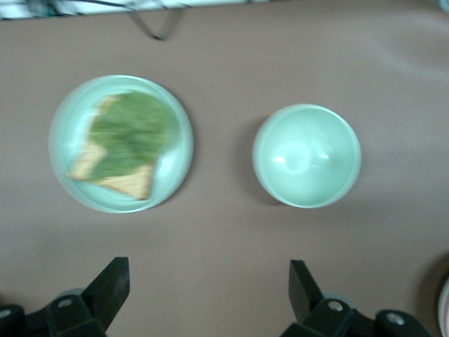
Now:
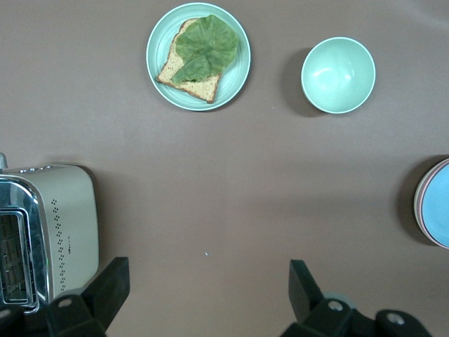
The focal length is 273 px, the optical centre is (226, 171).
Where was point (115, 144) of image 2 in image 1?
[24, 260]
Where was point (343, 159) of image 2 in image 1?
[330, 259]
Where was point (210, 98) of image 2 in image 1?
[143, 195]
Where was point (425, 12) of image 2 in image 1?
[414, 63]
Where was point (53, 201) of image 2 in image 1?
out of view
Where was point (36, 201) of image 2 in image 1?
out of view
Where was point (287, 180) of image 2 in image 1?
[258, 293]
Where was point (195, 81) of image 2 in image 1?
[119, 175]
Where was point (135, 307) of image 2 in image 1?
out of view
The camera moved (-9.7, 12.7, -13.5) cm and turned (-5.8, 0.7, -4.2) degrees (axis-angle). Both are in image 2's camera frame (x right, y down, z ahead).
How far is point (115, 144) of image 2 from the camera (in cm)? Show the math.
Match in image 1: (24, 260)
Lens distortion: small
Corrected for the turn = (24, 260) rotated by (5.8, -0.7, 4.2) degrees = (19, 216)
Parallax in x = 19 - 115 = -96 px
Pixels from centre = 19 - 226 = -207 px
Depth = (focal length · move right - pixels from centre · move ahead) / parallax = (273 · (-9.7) - (-207) · (-13.5)) / (-96) = (-2648.1 - 2794.5) / (-96) = -5442.6 / (-96) = 56.7 cm
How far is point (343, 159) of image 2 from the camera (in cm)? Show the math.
Match in image 1: (330, 259)
Lens distortion: small
Corrected for the turn = (330, 259) rotated by (5.8, -0.7, 4.2) degrees = (318, 236)
Parallax in y = 236 - 159 = 77 px
Pixels from centre = 236 - 171 = 65 px
Depth = (focal length · move down - pixels from centre · move ahead) / parallax = (273 · 12.7 - 65 · (-13.5)) / 77 = (3467.1 - (-877.5)) / 77 = 4344.6 / 77 = 56.4 cm
